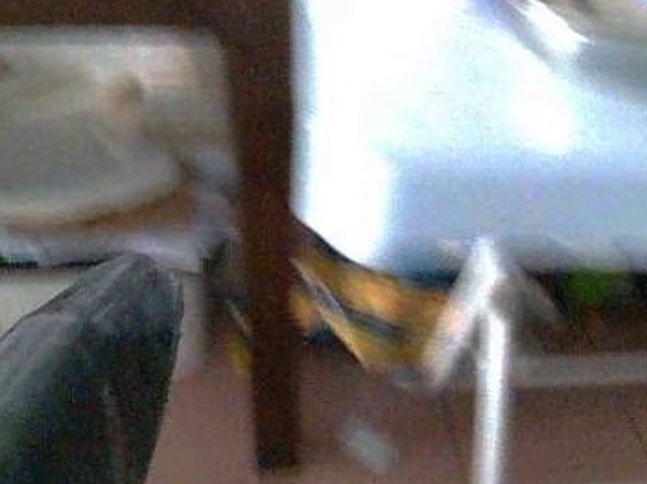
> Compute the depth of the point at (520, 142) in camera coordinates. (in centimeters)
Around 26.7 cm.
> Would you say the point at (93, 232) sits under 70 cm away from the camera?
No.
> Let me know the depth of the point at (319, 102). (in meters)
Approximately 0.306 m.
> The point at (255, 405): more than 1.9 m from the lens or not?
No.
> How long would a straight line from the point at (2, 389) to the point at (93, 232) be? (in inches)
I'd say 39.0 in.
